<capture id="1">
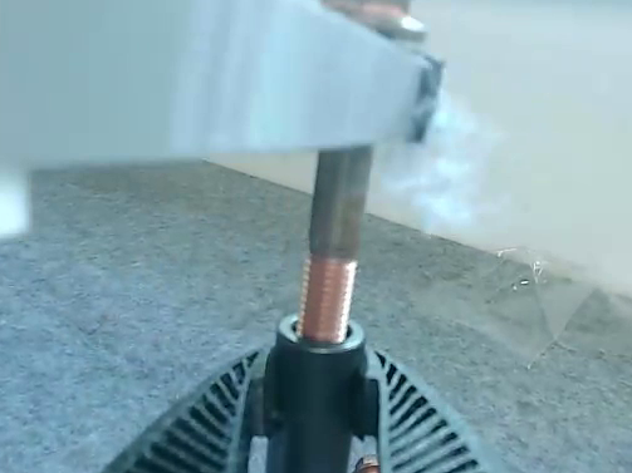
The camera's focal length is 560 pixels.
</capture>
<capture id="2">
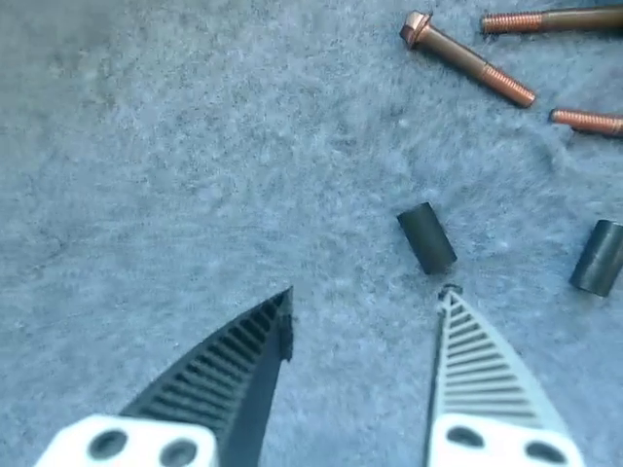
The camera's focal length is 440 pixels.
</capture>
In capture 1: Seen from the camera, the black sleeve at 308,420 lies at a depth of 4.6 in.
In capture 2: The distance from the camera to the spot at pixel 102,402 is 10.7 in.
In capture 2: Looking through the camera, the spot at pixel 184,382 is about 3.4 in away.
